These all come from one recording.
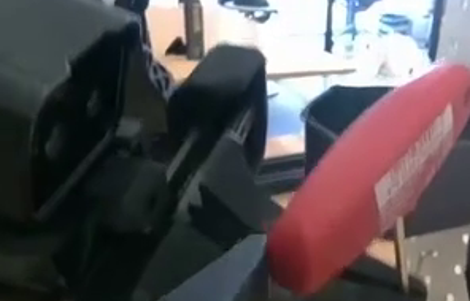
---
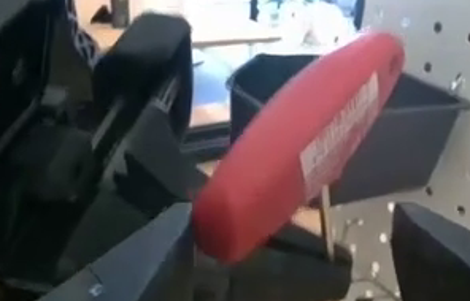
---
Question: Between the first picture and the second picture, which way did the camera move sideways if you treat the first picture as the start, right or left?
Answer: right

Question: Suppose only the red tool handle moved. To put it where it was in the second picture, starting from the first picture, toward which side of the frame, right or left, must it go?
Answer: left

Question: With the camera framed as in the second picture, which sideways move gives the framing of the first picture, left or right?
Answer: left

